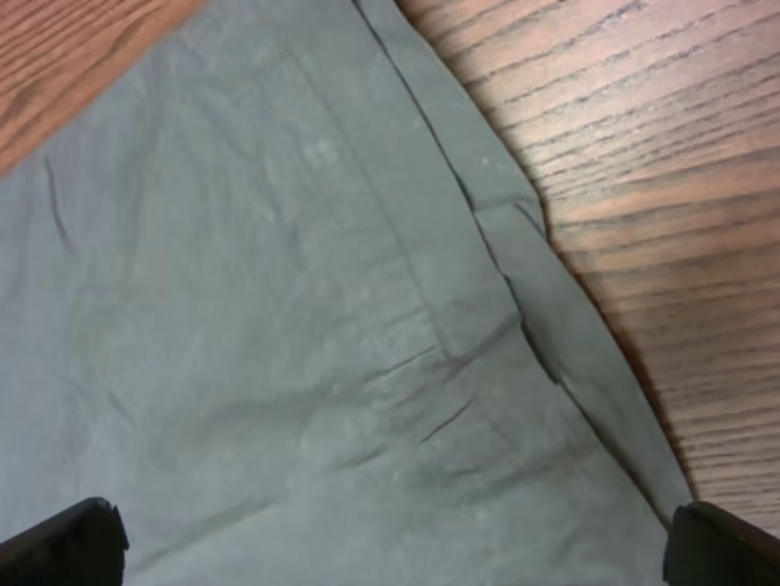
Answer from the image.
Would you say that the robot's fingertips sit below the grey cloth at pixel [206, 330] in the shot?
yes

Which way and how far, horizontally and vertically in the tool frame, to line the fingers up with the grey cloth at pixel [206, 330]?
left: 8.9 cm, down: 4.7 cm

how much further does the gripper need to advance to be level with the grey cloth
17.2 cm

